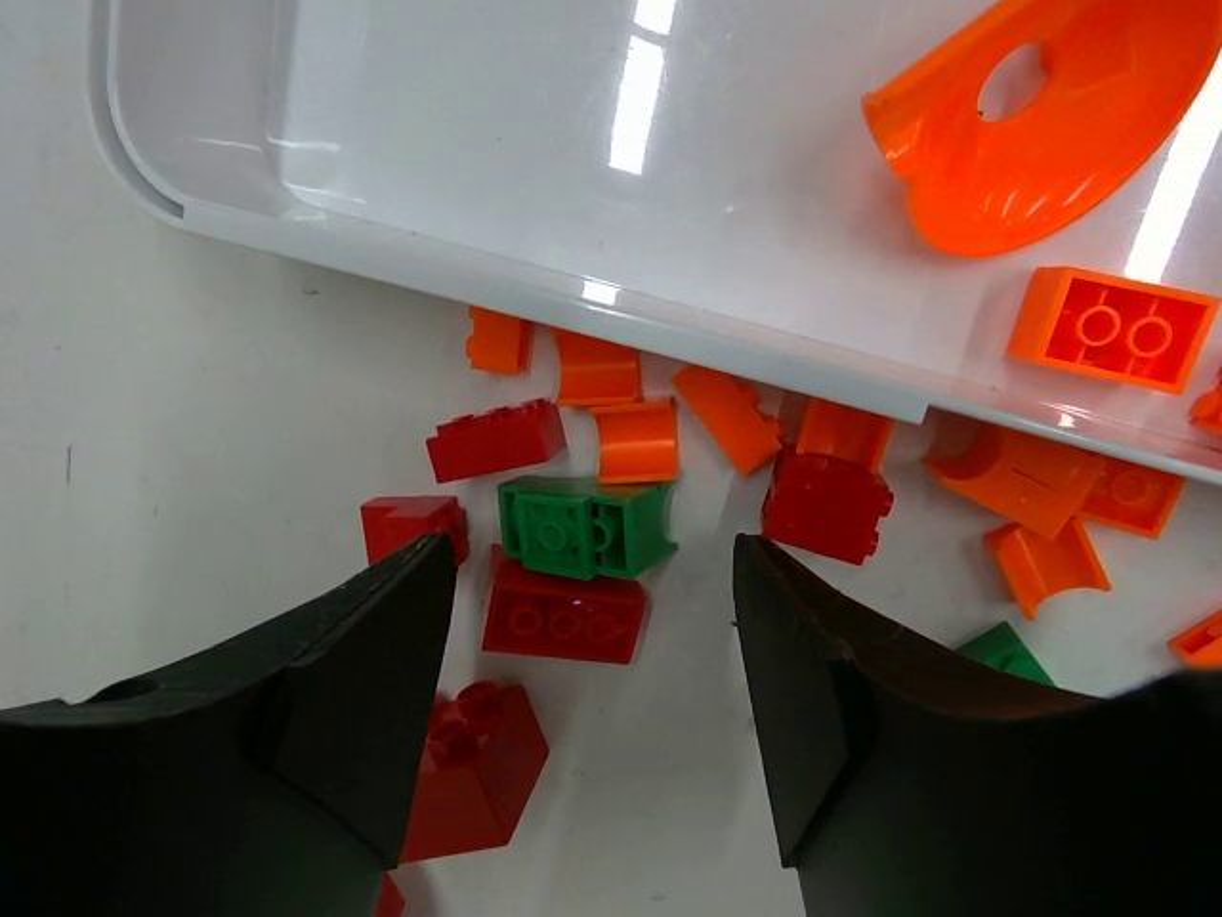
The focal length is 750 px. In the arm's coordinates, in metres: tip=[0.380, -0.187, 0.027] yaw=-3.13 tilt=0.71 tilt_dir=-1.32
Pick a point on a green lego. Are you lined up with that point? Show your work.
Green lego: at (569, 526)
Going straight down, the gripper lands at: (587, 550)
Error right in the image ~ -0.002 m
Error up in the image ~ 0.006 m
Image right, in the arm's axes = (cos(yaw), sin(yaw)) = (cos(-3.13), sin(-3.13)) = (-1.000, -0.012)
Image up, in the arm's axes = (-sin(yaw), cos(yaw)) = (0.012, -1.000)
Move = error right * image right + error up * image up = -0.002 * (-1.000, -0.012) + 0.006 * (0.012, -1.000) = (0.002, -0.006) m
Goal = tip + move = (0.380, -0.187) + (0.002, -0.006) = (0.382, -0.193) m
Length of the move = sqrt(0.002**2 + (-0.006)**2) = 0.006 m
Lined up (within 0.02 m)? 0.006 < 0.02, so yes
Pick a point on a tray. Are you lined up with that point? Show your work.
Tray: at (655, 176)
Going straight down, the gripper lands at: (587, 550)
Error right in the image ~ 0.013 m
Error up in the image ~ 0.071 m
Image right, in the arm's axes = (cos(yaw), sin(yaw)) = (cos(-3.13), sin(-3.13)) = (-1.000, -0.012)
Image up, in the arm's axes = (-sin(yaw), cos(yaw)) = (0.012, -1.000)
Move = error right * image right + error up * image up = 0.013 * (-1.000, -0.012) + 0.071 * (0.012, -1.000) = (-0.012, -0.071) m
Goal = tip + move = (0.380, -0.187) + (-0.012, -0.071) = (0.368, -0.258) m
Length of the move = sqrt((-0.012)**2 + (-0.071)**2) = 0.072 m
Lined up (within 0.02 m)? 0.072 >= 0.02, so no
